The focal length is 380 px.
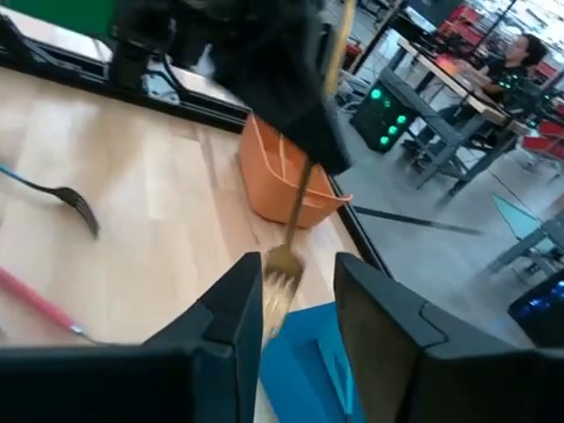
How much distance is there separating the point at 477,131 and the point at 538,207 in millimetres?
1790

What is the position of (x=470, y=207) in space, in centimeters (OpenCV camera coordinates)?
(185.1, -4.1, 385.4)

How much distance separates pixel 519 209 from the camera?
4330 millimetres

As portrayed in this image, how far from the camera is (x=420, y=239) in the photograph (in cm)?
282.1

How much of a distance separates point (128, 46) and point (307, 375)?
0.505 meters

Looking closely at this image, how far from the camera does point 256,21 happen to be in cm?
17.3

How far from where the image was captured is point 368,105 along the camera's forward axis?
12.215 feet

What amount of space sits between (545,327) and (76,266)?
293.8cm

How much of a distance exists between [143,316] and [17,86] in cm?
37.1

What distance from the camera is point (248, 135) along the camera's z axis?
0.596 meters

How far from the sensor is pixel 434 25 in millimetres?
3873

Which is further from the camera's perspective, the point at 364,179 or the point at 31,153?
the point at 364,179

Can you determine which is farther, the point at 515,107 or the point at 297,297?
the point at 515,107

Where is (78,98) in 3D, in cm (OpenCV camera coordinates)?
(-29.4, -16.3, 53.1)

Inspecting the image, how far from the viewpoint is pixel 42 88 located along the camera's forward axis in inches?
20.01

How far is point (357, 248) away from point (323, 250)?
0.254 feet

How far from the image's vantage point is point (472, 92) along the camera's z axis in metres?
3.151

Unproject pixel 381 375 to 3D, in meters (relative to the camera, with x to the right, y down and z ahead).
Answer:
(0.020, 0.032, 0.076)

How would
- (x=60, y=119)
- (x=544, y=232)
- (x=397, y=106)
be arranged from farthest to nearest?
(x=397, y=106)
(x=544, y=232)
(x=60, y=119)

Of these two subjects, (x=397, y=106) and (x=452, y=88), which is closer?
(x=452, y=88)

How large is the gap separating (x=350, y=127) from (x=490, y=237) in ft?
5.344

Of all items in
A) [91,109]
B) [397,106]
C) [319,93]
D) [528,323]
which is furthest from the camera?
[397,106]

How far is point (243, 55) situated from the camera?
178 millimetres
